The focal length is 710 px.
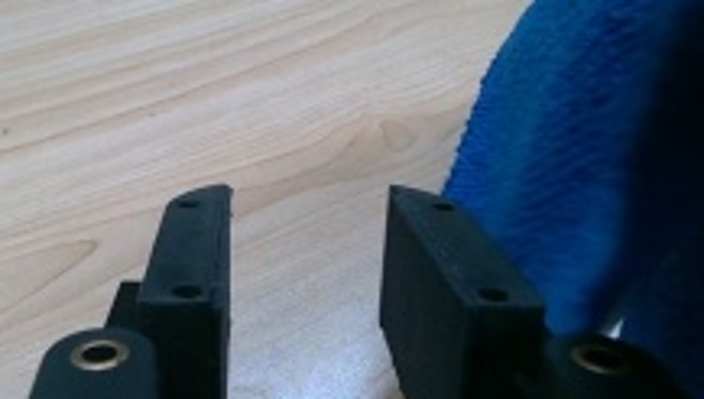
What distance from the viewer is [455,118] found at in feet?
0.828

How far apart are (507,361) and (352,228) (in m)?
0.132

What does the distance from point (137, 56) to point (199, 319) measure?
0.202 meters

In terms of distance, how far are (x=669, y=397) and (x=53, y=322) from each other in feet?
0.486

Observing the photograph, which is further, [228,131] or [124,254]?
[228,131]

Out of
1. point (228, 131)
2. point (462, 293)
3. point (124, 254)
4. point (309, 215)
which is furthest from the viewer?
point (228, 131)

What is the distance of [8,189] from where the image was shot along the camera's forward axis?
0.201 metres

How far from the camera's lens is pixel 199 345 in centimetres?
7.5

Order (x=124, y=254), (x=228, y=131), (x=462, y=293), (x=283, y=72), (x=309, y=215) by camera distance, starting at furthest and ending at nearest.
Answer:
(x=283, y=72) → (x=228, y=131) → (x=309, y=215) → (x=124, y=254) → (x=462, y=293)

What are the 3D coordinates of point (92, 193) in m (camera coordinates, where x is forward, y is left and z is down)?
(0.205, 0.079, -0.002)

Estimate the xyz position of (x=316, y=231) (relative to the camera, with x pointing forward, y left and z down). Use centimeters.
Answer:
(20.7, 1.1, 0.9)

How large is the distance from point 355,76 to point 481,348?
0.195 meters

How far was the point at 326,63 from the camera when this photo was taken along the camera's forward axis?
0.871 ft

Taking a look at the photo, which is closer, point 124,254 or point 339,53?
point 124,254

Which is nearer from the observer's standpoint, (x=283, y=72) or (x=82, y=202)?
(x=82, y=202)

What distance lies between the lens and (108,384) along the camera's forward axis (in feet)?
0.207

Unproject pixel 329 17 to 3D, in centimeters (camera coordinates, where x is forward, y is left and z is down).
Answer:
(28.8, 1.0, -7.3)

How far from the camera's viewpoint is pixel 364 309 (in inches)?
7.49

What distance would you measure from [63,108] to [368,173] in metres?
0.105

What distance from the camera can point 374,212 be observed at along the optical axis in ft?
0.709

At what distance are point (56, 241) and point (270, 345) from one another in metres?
0.069

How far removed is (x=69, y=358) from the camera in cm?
6.6

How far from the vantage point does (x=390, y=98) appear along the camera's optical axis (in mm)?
256
